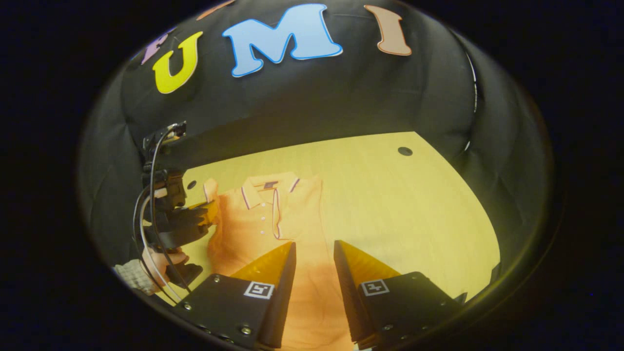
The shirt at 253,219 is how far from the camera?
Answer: Maybe 14.2 in.
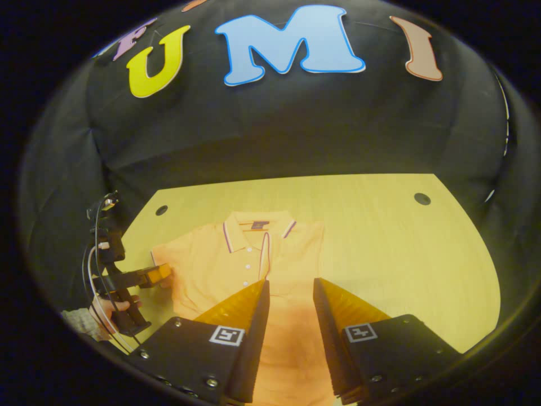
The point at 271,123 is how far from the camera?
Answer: Maybe 18.2 in.
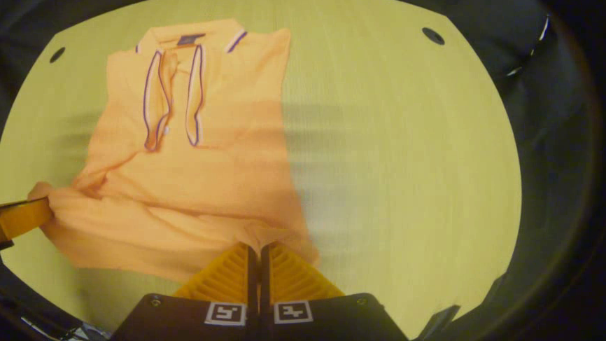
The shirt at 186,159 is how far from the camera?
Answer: Maybe 8.4 in.
